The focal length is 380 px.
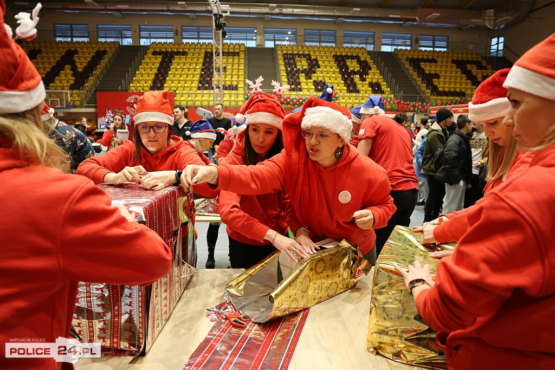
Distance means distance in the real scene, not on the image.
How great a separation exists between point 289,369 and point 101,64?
18910mm

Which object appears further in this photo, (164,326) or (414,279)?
(164,326)

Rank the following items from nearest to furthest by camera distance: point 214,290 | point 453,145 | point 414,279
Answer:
point 414,279, point 214,290, point 453,145

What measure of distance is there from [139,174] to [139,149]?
37cm

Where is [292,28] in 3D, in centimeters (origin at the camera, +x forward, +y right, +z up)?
(1959, 76, 803)

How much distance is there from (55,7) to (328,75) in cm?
1269

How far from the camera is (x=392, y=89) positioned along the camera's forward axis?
17.3 meters

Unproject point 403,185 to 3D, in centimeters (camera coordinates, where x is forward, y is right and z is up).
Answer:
(339, 112, 0)

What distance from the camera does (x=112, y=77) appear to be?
55.6 ft

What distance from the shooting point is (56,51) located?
17859 mm

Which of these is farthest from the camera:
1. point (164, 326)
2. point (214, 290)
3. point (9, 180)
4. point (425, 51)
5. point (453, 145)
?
point (425, 51)

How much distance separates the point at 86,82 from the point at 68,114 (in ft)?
6.33

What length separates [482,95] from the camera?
158cm

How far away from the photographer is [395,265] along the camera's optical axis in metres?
1.23

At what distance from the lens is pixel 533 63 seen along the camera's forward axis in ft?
2.59

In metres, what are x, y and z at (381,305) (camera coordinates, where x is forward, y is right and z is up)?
(1.31, 0.35, -0.41)

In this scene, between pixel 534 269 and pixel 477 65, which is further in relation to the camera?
pixel 477 65

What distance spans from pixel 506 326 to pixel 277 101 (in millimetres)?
1658

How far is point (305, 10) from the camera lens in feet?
55.9

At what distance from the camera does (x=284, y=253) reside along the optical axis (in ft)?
5.68

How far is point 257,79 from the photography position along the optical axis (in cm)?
261

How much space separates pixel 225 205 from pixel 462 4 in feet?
64.4

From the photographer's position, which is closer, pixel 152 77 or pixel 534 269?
pixel 534 269
